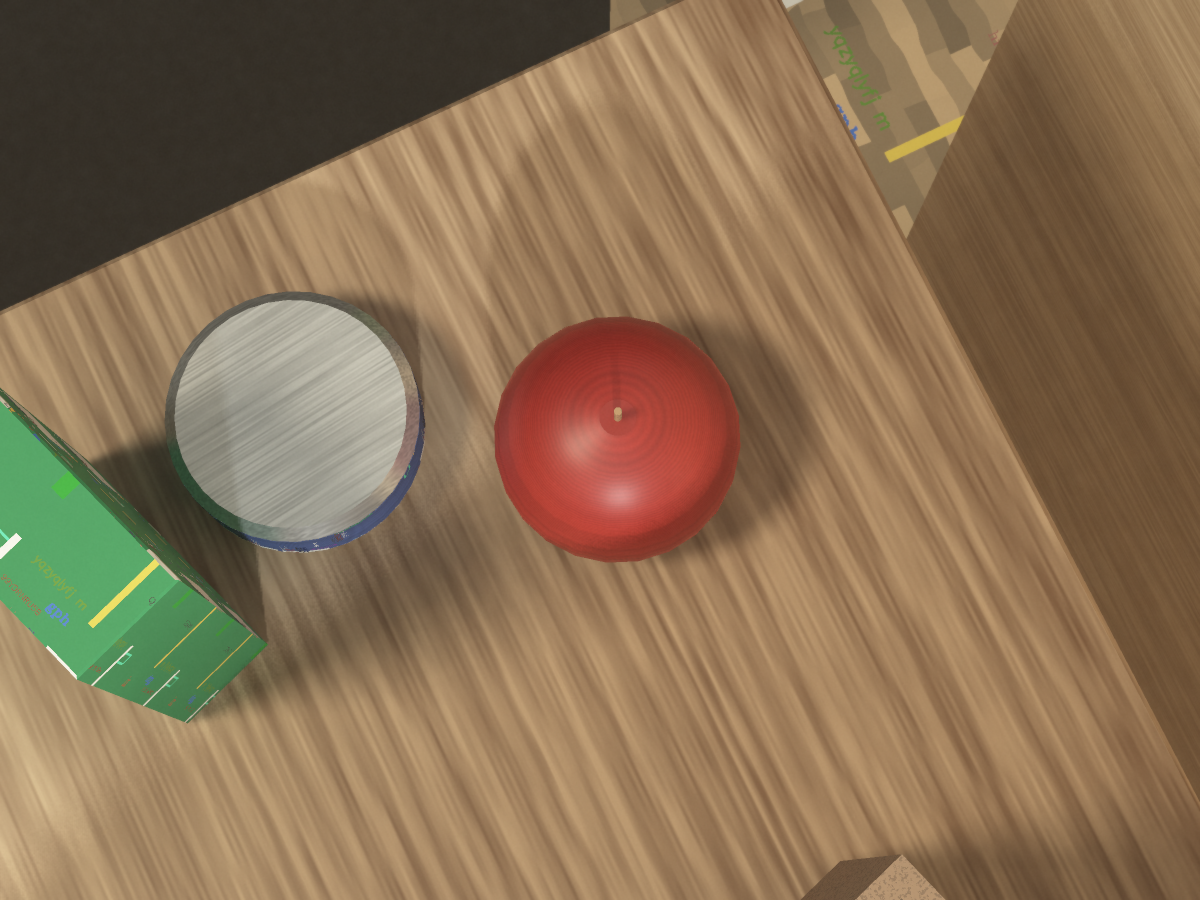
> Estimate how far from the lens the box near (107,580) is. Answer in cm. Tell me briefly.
That's 65.0 cm.
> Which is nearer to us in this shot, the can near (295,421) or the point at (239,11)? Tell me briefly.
The can near (295,421) is the nearer one.
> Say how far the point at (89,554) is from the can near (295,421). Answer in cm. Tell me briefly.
roughly 16.0 cm
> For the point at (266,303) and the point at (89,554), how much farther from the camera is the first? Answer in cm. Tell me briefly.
15.8 cm.
